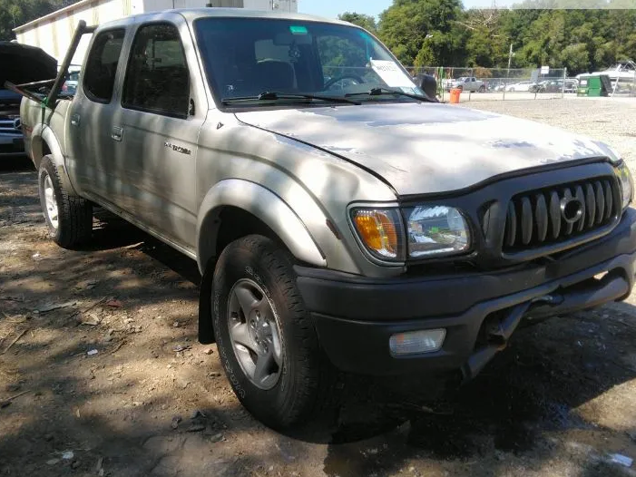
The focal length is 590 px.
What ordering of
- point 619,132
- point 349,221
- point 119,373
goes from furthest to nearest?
point 619,132 > point 119,373 > point 349,221

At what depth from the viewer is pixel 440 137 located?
8.73 ft

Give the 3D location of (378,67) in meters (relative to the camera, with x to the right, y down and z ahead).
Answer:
(0.40, -1.14, 4.00)

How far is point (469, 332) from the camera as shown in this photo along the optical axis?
2244 mm

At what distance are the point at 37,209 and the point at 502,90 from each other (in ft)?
132

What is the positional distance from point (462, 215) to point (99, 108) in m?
2.94

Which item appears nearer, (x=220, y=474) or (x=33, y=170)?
(x=220, y=474)

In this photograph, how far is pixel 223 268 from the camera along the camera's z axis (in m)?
2.77

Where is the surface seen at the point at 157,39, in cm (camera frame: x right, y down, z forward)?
(-100, -124, 368)

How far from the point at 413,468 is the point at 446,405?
1.77ft

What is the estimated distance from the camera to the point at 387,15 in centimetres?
7434

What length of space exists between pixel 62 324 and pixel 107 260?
135cm

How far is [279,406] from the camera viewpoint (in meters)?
2.55

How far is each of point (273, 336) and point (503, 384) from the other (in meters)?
1.35

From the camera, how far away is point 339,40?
4020 millimetres

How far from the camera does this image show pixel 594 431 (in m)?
2.75

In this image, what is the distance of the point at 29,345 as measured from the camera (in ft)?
11.6

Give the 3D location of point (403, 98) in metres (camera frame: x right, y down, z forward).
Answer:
(0.53, -0.88, 3.76)

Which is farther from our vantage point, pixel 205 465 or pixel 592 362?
pixel 592 362

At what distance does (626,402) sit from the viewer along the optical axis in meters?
2.99

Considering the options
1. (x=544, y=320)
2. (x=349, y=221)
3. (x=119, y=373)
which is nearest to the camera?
(x=349, y=221)

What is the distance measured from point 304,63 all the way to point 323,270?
1890 millimetres

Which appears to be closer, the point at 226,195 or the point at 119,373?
the point at 226,195
